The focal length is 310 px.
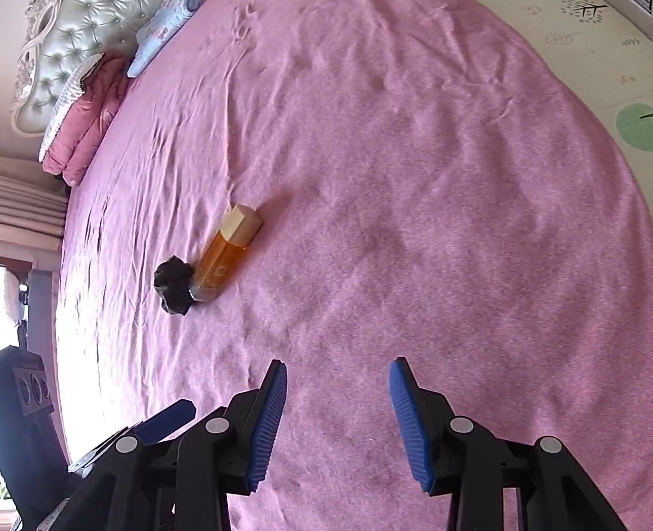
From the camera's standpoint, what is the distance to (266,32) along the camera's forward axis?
43.1 cm

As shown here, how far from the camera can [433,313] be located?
0.689 feet

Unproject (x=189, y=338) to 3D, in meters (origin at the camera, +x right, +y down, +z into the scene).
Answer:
(-0.181, 0.092, 0.372)

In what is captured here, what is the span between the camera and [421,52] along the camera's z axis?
0.258 metres

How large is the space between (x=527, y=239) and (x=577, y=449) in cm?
15.4

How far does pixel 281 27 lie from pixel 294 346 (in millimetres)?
494

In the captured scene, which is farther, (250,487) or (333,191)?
(333,191)

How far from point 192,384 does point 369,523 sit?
0.271 meters

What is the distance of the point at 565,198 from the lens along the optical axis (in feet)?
0.566

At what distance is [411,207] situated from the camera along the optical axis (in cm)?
23.8

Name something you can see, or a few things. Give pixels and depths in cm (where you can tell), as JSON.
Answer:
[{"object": "tufted headboard", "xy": [81, 14]}, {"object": "wad", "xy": [174, 286], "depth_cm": 34.9}, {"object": "bottle", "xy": [227, 255], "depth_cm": 32.4}, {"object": "patterned play mat", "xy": [643, 80]}]

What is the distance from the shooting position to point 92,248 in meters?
0.789

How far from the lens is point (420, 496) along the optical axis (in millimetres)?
179

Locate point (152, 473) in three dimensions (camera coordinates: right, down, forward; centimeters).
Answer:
(-5.0, 5.7, 6.2)

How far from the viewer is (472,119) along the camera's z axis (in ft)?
0.725

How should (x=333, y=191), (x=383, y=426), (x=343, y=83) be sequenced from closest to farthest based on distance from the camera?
(x=383, y=426)
(x=333, y=191)
(x=343, y=83)

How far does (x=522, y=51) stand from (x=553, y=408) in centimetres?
31.7

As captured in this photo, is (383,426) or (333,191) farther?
(333,191)
